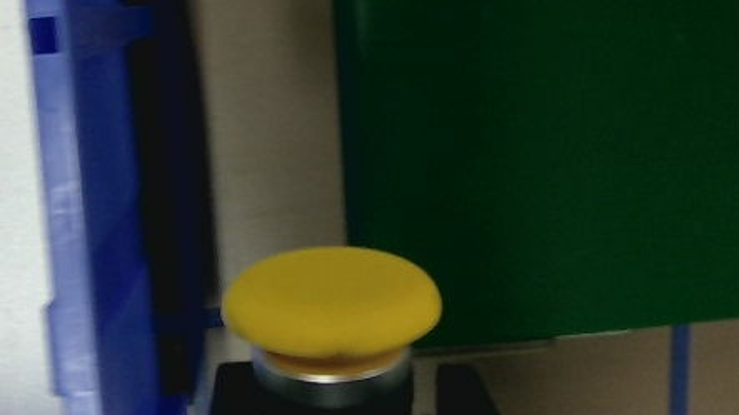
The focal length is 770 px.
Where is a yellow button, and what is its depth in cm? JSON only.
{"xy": [329, 304], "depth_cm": 14.1}
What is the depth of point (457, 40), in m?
0.29
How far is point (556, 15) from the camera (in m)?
0.29
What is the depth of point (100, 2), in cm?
29.8
